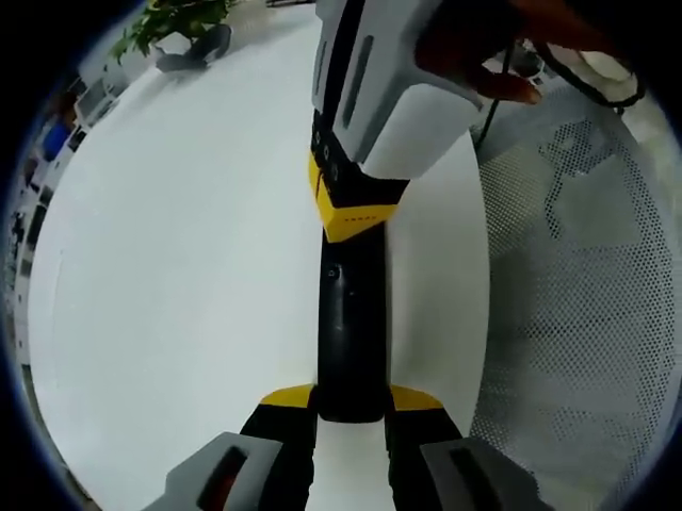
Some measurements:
Distance of pixel x=435, y=396 from camera < 50 mm? No.
Distance of pixel x=364, y=440 from camera < 220 mm? Yes.
Distance of pixel x=285, y=332 from camera < 200 mm? Yes.
Distance of pixel x=351, y=233 from camera < 130 mm? Yes.
Distance of pixel x=260, y=390 from camera < 300 mm? Yes.
Distance of pixel x=255, y=98 from camera < 100 mm? No.
